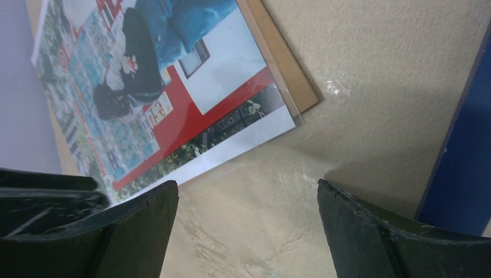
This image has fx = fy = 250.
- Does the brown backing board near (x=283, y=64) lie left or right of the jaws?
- right
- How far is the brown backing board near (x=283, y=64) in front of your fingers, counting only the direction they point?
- 50 mm
